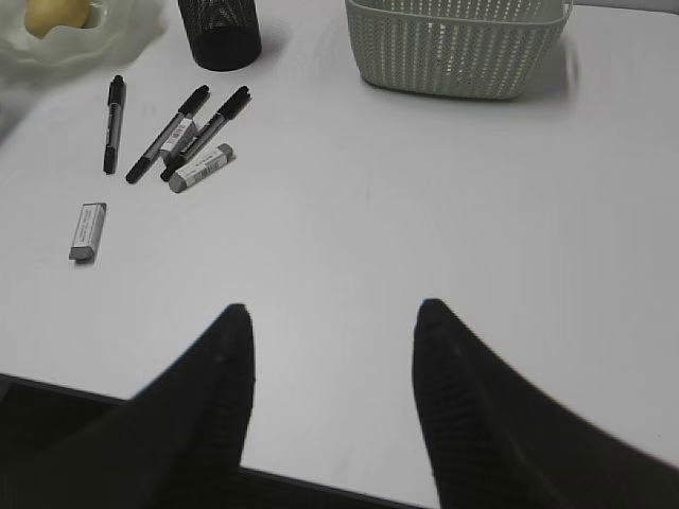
Question: am i right that the point at (177, 445) is further from camera than the point at (429, 397)
Write 1 for yes and 0 for no.
Answer: 0

Question: For this image, is the point at (639, 20) less than 340 mm away from the camera? Write 1 for yes and 0 for no.
Answer: 0

Question: Compute the norm of the vector from the point at (429, 397) to the point at (639, 20). Give it in millimetres. No need to be exact. Leave out the unit.
Answer: 624

Question: Which is nearer in depth, the point at (230, 402) or the point at (654, 208)?
Answer: point at (230, 402)

Question: What distance is the point at (436, 44) from the camera at? Give it in millimetres. No need to be exact. Leave out the unit.
Answer: 451

Question: Tell me the distance from the viewpoint to the point at (41, 127). Give it in millimetres. No need to be exact. Leave out the unit.
Answer: 490

